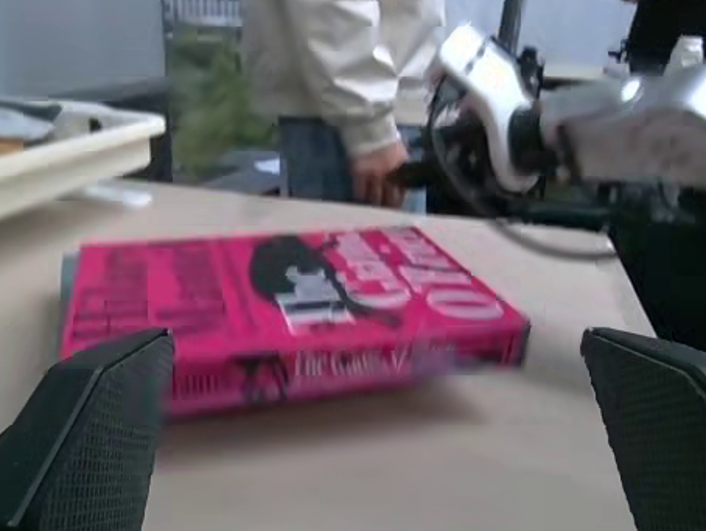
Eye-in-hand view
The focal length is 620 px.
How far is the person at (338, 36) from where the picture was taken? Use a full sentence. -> The scene depth at the person at (338, 36) is 84.3 centimeters.
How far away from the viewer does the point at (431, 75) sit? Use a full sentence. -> The scene depth at the point at (431, 75) is 40.6 centimeters.
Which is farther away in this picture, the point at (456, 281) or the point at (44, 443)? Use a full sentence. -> Out of the point at (456, 281) and the point at (44, 443), the one further from the camera is the point at (456, 281).
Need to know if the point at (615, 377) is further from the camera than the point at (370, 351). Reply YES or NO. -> NO
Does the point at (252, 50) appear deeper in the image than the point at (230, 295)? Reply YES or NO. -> YES
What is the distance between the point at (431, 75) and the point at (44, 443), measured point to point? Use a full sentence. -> Taking depth into account, the point at (431, 75) and the point at (44, 443) are 38.1 centimeters apart.
